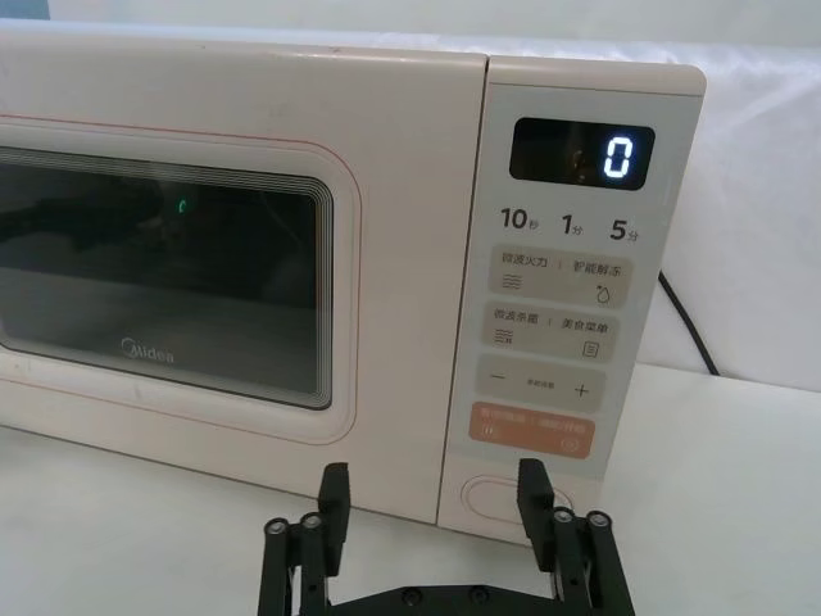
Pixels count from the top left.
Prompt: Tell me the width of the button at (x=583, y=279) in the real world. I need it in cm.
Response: 2.1

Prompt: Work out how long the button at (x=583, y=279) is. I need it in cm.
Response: 5.9

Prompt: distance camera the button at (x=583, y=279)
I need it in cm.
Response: 21.5

